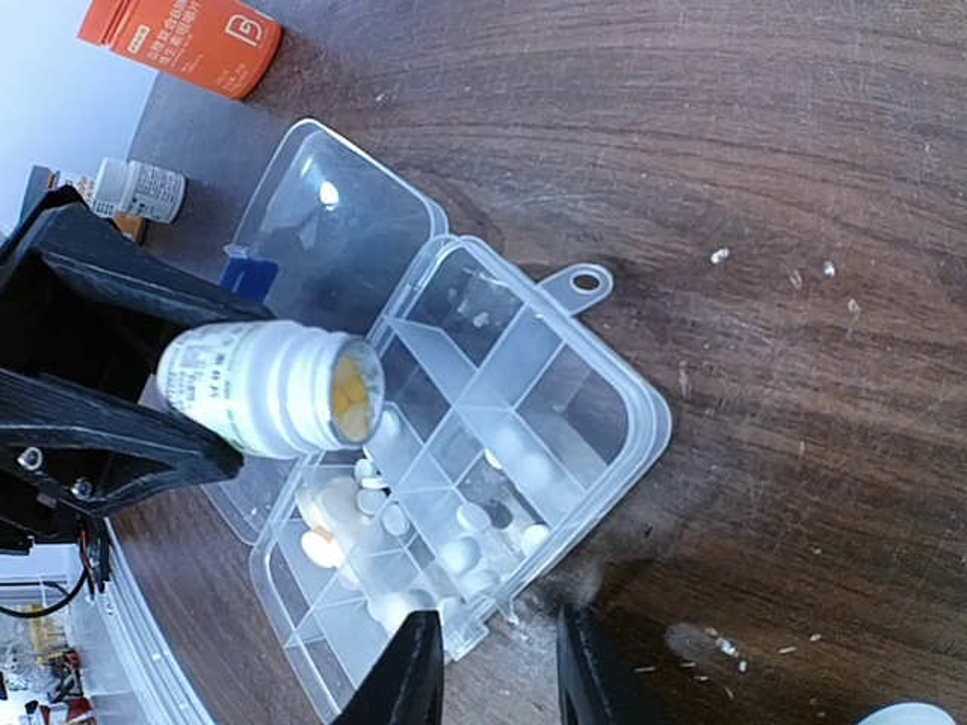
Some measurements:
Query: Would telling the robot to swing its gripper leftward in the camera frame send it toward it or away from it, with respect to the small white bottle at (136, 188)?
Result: Toward it
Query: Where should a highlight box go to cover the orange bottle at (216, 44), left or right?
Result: Left
